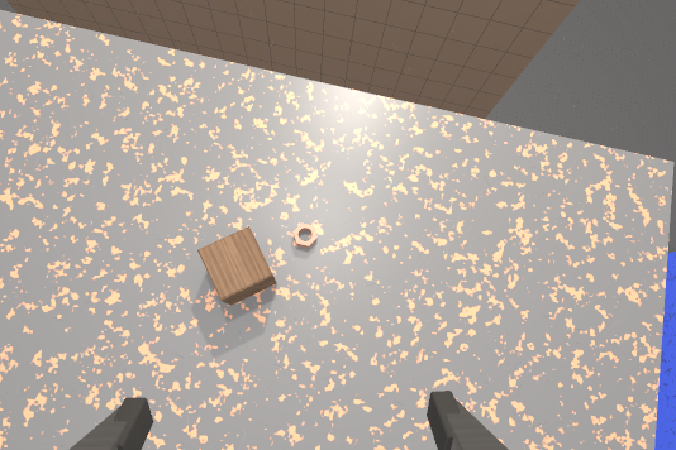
How far apart are the fingertips and the cube at 237,267? A rough figure will do. -> 13 centimetres
How far is the nut at 305,229 from me, looking through this camera? A rough figure will do. -> 30 centimetres
Need depth of pixel 132,359 from the camera. A rough figure will do. -> 28 centimetres
How far away along the pointing direction is pixel 436,319 from the gripper fingertips? A rough figure will do. -> 13 centimetres
